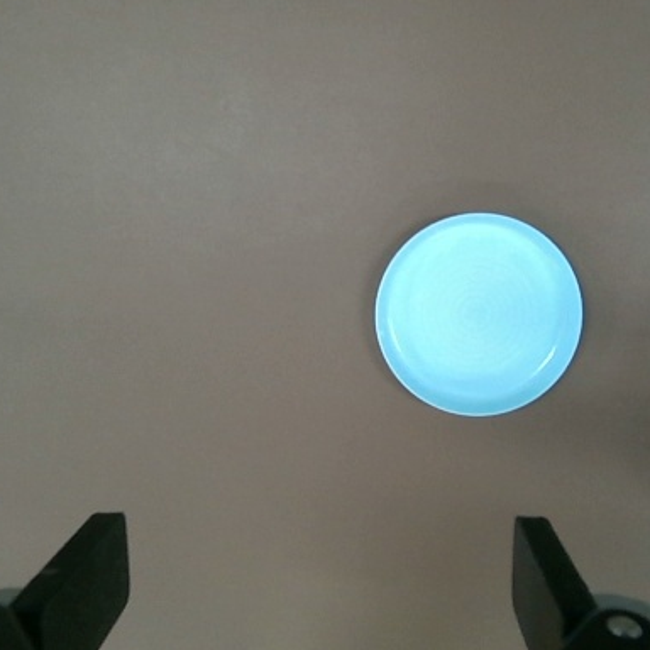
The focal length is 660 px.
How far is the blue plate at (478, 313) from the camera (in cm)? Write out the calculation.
True size ~ 18.9 cm
Edges: (374, 314), (583, 314)
Apparent size = 583 - 374 = 209 px
Depth = focal length * true size / apparent size = 660 * 18.9 / 209 = 59.7 cm
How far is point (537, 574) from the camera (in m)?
0.129
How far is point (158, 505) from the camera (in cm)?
66.5
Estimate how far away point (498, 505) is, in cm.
63.7
